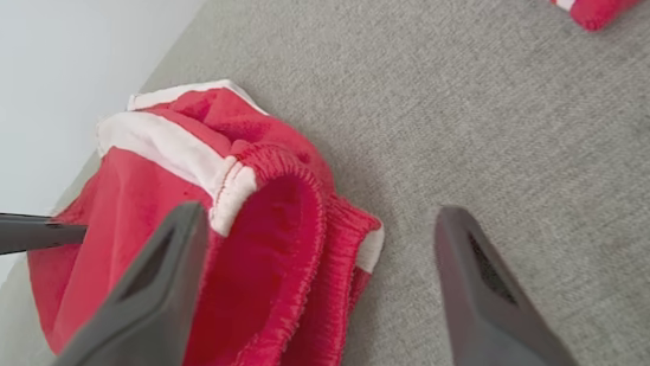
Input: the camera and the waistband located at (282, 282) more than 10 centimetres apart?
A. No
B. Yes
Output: B
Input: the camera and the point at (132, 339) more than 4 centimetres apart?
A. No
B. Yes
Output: B
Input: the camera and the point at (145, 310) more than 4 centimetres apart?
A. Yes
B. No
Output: A
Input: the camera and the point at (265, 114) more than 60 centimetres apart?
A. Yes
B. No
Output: B
